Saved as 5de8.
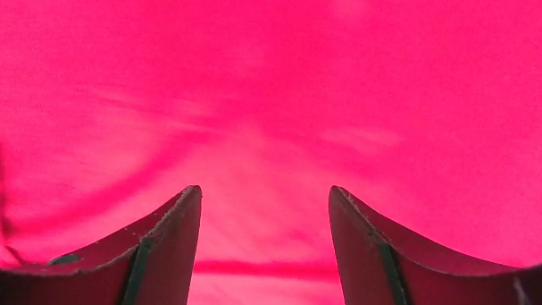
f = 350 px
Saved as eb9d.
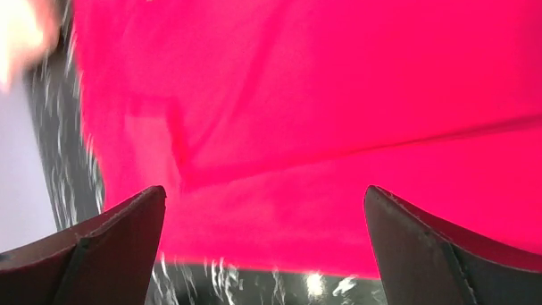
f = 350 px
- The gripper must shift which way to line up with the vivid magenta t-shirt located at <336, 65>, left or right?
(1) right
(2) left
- 1
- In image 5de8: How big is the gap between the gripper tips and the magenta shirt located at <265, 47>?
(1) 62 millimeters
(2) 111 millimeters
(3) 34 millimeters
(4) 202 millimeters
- 2
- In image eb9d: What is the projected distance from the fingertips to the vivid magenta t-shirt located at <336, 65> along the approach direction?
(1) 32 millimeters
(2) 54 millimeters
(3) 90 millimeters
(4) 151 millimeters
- 4
